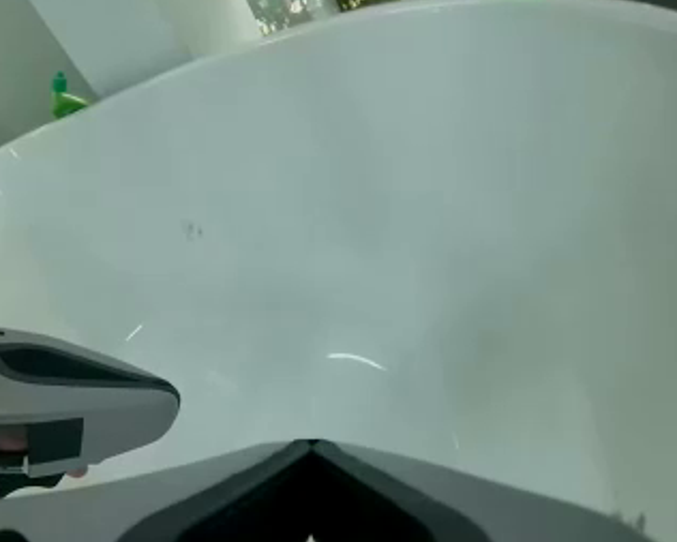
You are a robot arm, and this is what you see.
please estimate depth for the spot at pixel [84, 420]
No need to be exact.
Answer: 10 centimetres.
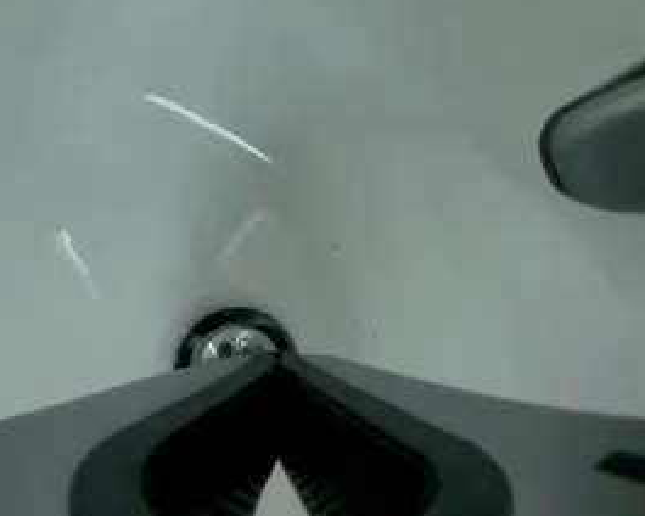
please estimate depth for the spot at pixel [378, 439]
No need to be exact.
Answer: 8 centimetres.
